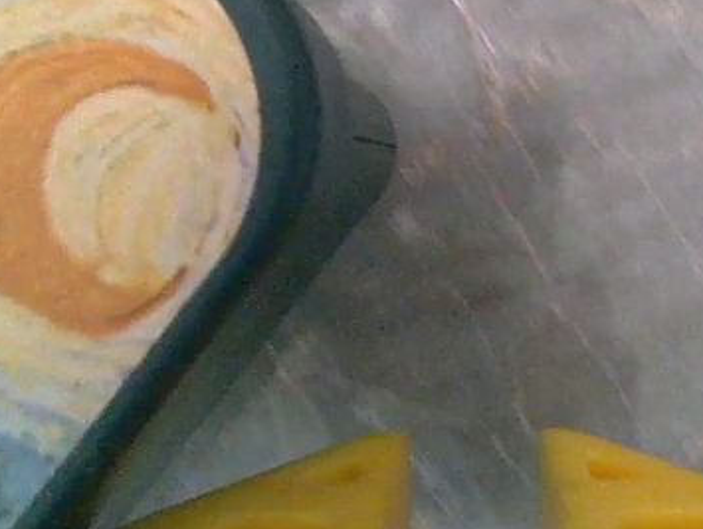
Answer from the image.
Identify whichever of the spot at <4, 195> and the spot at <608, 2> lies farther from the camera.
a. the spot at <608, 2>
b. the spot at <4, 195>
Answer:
a
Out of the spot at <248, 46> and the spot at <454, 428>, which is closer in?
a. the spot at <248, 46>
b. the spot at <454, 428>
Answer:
a
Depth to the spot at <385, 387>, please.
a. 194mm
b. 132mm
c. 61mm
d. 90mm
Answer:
b
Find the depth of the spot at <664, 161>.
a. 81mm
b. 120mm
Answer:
b
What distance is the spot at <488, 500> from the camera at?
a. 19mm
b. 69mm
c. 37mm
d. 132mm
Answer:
d
